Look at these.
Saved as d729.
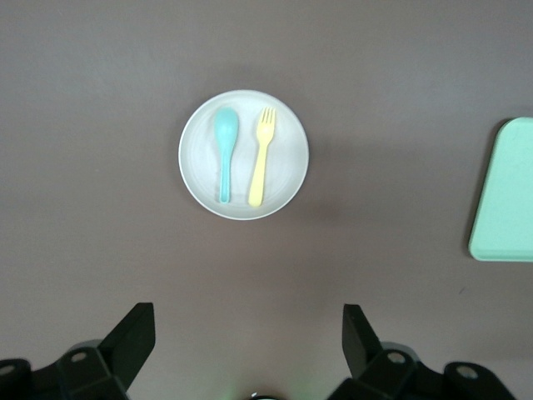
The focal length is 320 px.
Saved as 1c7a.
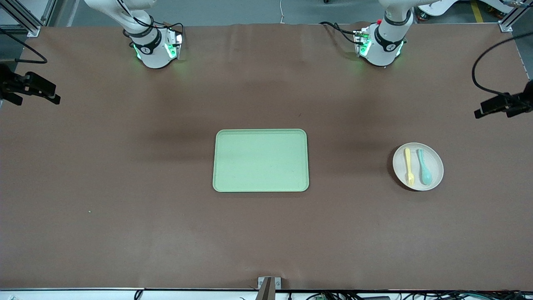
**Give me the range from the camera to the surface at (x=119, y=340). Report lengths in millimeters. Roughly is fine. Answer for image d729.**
117

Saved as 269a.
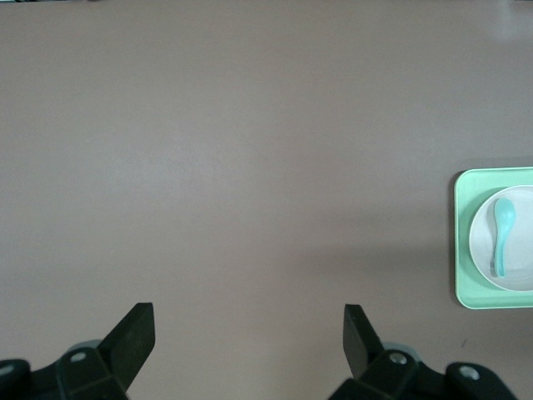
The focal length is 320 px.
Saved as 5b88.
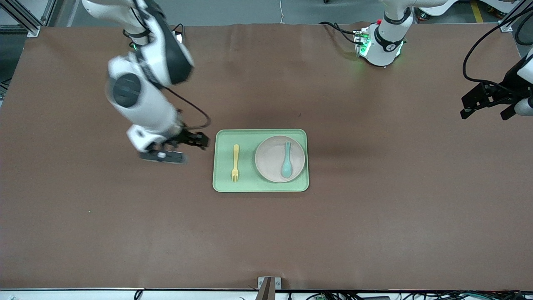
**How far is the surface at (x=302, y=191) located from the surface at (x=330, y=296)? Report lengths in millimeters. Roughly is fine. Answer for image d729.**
209

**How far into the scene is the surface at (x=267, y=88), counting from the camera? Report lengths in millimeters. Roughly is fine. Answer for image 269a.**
605

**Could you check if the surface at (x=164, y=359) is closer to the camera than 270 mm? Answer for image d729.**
Nope

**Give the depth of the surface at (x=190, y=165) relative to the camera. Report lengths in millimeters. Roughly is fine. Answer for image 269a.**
610

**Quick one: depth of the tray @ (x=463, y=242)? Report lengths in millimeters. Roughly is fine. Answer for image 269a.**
609

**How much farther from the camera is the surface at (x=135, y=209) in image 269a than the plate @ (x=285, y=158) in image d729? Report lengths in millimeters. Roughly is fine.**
101

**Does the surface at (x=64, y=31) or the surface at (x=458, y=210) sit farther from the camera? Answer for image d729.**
surface at (x=458, y=210)

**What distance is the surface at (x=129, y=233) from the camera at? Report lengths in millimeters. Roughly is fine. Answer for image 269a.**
616

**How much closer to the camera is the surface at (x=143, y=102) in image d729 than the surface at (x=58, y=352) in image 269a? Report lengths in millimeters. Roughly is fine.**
159

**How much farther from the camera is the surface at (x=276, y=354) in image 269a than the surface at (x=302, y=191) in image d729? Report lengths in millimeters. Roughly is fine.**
86

